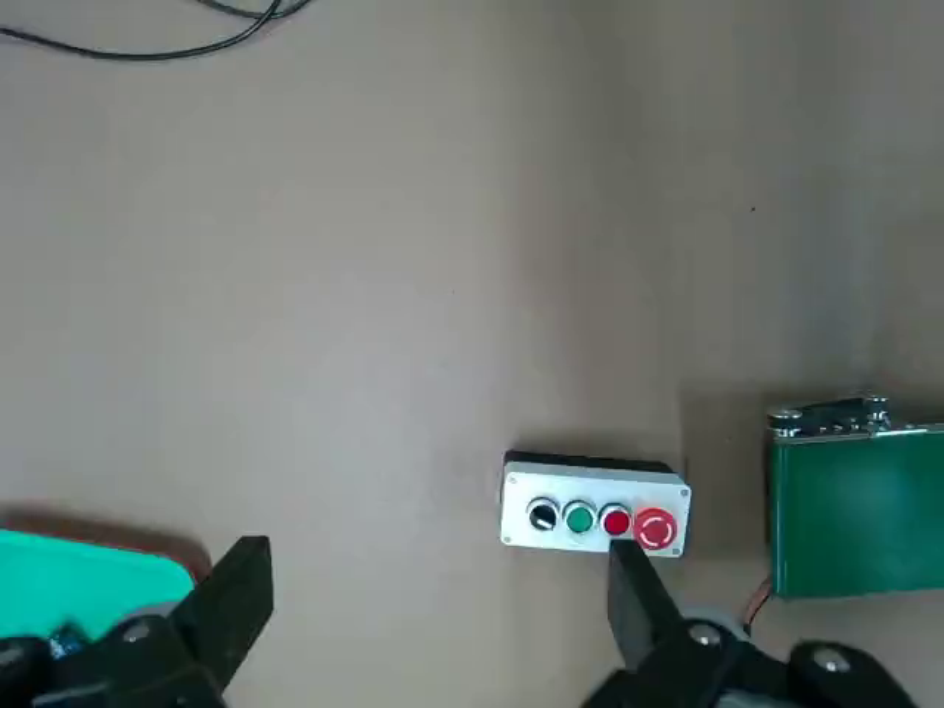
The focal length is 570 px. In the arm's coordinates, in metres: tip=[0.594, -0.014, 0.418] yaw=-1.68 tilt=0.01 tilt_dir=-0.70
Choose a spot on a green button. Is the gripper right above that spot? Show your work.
Green button: at (578, 519)
Going straight down, the gripper lands at: (470, 364)
Offset right in the picture: about 0.098 m
Offset up in the picture: about -0.133 m
Picture right, in the arm's axes = (cos(yaw), sin(yaw)) = (cos(-1.68), sin(-1.68)) = (-0.109, -0.994)
Picture up, in the arm's axes = (-sin(yaw), cos(yaw)) = (0.994, -0.109)
Move = offset right * picture right + offset up * picture up = 0.098 * (-0.109, -0.994) + (-0.133) * (0.994, -0.109) = (-0.143, -0.083) m
Goal = tip + move = (0.594, -0.014) + (-0.143, -0.083) = (0.451, -0.097) m
Distance to move = sqrt((-0.143)^2 + (-0.083)^2) = 0.165 m
Lined up (within 0.02 m)? 0.165 >= 0.02, so no
